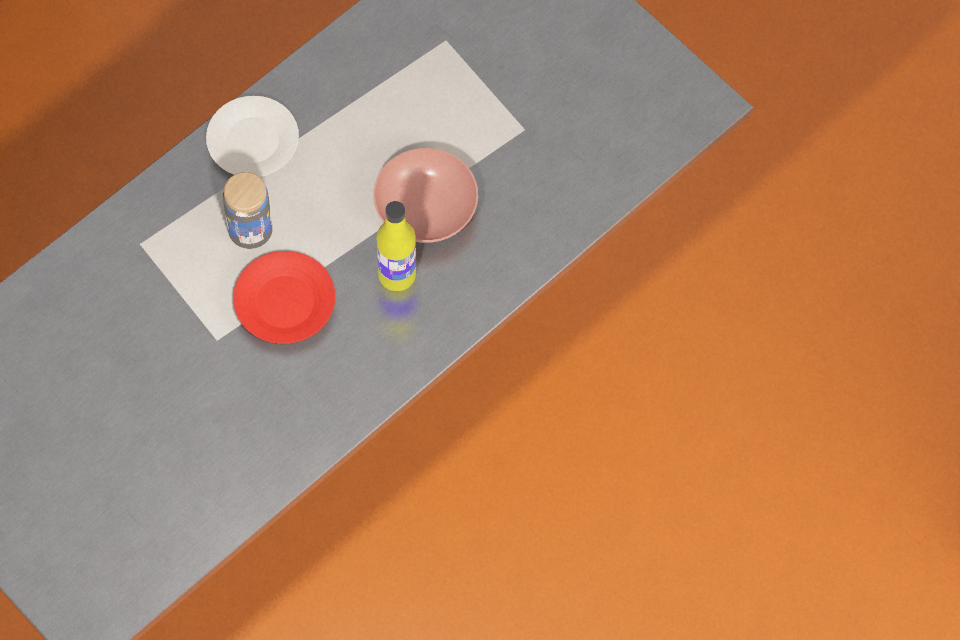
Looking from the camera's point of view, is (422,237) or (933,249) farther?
(933,249)

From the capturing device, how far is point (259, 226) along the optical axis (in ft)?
13.455

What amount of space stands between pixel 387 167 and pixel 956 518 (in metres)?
1.281

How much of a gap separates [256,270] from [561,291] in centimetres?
89.0

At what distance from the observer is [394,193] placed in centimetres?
420.3

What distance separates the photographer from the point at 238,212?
4.054m

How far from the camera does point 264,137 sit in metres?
4.246

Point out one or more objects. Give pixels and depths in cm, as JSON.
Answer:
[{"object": "bottle", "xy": [396, 249], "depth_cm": 401.0}, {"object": "plate", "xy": [252, 136], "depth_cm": 424.7}]

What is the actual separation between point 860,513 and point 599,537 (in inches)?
18.71

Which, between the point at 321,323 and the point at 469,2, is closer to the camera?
the point at 321,323

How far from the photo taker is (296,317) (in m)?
4.117

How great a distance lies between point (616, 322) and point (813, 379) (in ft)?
1.243

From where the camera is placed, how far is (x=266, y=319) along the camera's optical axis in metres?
4.115

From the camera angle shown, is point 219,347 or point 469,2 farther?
point 469,2

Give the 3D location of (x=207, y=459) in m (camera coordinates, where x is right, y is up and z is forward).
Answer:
(-0.421, -0.216, 4.022)

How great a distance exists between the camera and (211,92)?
16.485 ft

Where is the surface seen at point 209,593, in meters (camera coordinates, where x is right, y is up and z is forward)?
(-0.480, -0.485, 4.614)

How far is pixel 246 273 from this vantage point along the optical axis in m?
4.129
